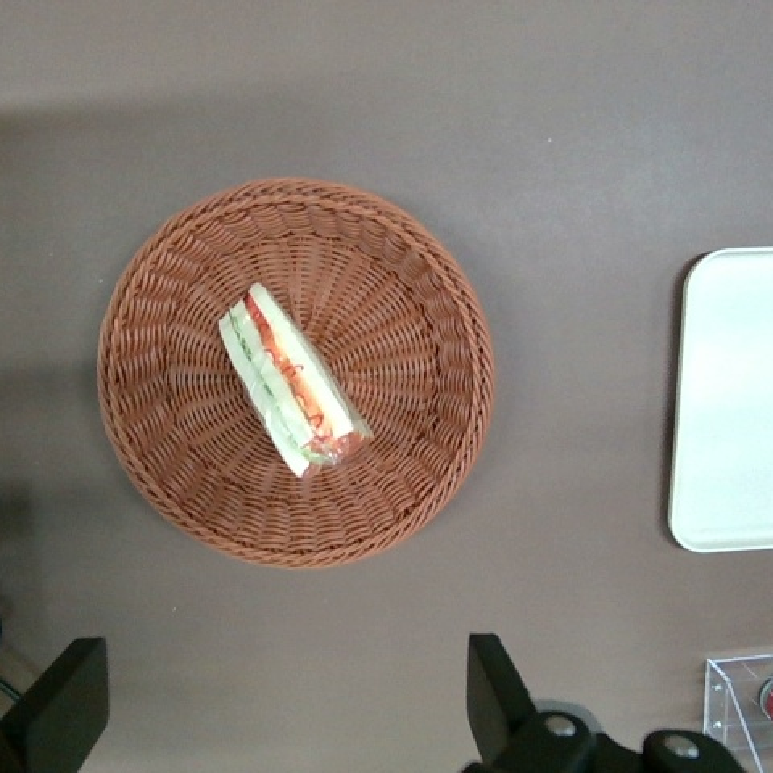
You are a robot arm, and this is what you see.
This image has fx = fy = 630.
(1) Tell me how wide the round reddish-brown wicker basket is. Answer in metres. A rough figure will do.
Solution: 0.29 metres.
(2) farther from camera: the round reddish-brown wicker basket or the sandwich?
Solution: The round reddish-brown wicker basket.
